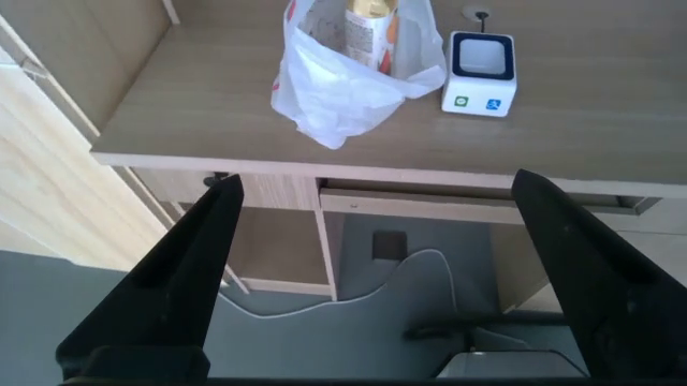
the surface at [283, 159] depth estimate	0.486 metres
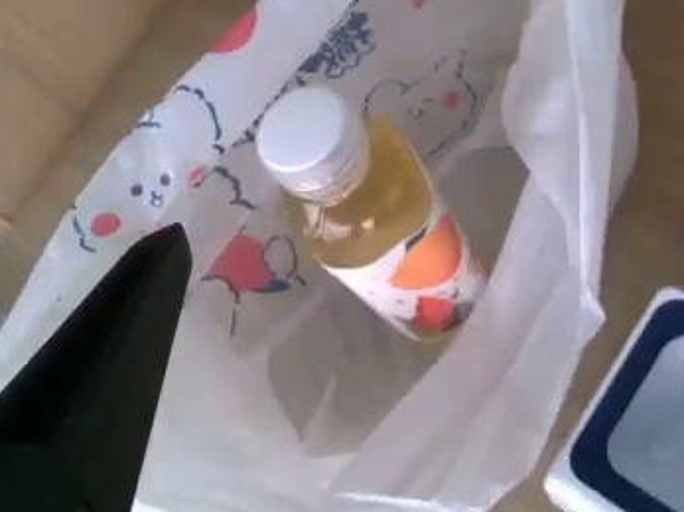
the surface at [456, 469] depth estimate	0.253 metres
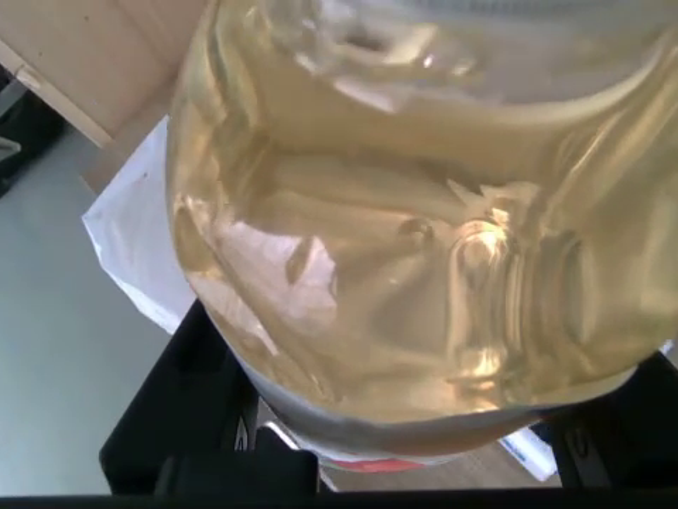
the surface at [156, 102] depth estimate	0.621 metres
